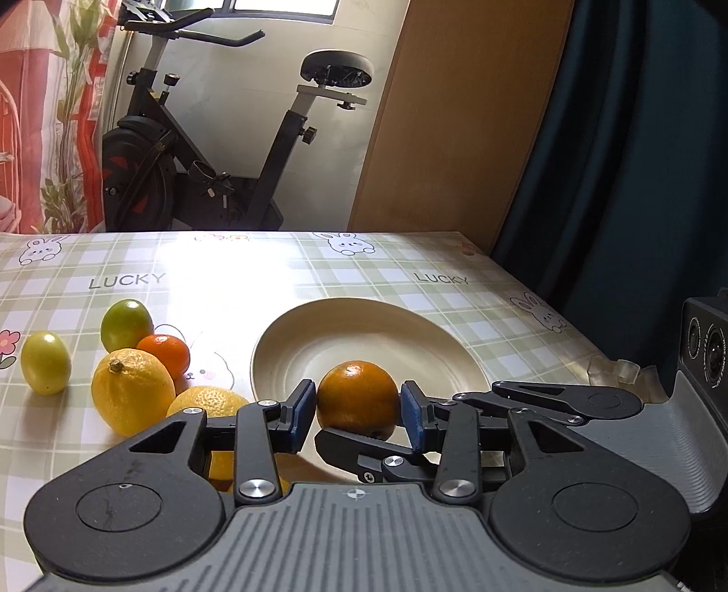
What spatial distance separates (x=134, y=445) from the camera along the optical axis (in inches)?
2.72

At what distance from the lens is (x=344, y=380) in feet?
0.508

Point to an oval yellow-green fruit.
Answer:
(46, 362)

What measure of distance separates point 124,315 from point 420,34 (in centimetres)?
64.1

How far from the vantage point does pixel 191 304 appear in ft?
1.021

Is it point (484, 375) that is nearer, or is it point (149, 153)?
point (484, 375)

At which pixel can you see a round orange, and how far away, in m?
(357, 397), 0.149 m

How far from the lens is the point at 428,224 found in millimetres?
690

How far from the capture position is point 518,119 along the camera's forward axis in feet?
1.774

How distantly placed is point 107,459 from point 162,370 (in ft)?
0.454

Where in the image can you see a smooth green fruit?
[126, 322]

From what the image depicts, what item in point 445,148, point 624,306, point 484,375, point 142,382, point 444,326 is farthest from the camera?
point 445,148

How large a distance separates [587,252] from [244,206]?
955 millimetres

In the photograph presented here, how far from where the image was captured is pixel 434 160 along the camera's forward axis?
611 millimetres

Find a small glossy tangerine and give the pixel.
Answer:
(165,356)

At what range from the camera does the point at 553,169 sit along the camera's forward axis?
1.818 ft

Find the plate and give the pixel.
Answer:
(291,346)

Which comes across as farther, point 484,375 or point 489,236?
point 489,236

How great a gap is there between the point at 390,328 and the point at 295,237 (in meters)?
0.229

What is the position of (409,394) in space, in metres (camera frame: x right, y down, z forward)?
(0.022, 0.036, 0.139)

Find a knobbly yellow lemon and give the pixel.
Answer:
(132, 390)

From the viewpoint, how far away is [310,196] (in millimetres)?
1356

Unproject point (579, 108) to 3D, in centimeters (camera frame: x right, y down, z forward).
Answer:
(43.6, -39.0, 47.5)
